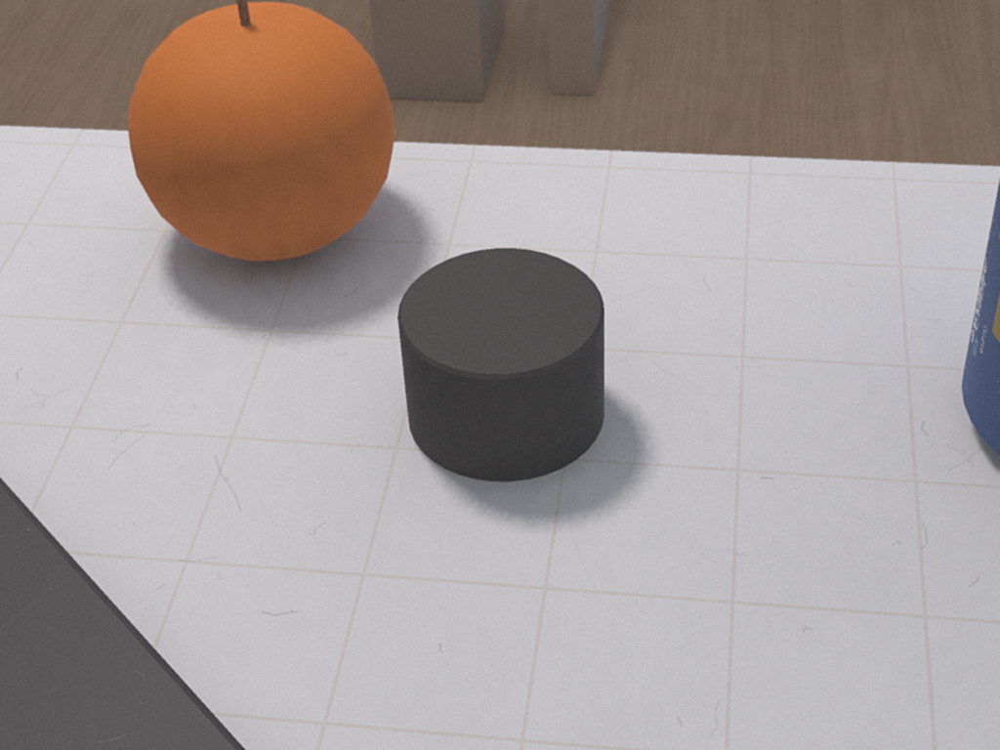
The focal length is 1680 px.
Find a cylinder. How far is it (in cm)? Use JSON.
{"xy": [503, 363], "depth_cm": 35.2}
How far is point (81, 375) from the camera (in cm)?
40.4
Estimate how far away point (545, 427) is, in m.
0.361
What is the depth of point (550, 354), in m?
0.354
